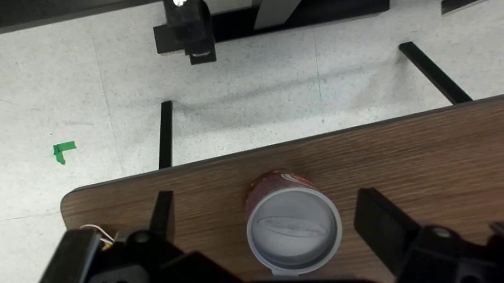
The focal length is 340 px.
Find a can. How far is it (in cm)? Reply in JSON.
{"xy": [294, 229], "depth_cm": 23.4}
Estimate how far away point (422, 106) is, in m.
0.999
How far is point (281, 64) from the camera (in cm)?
101.4
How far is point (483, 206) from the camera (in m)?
0.285
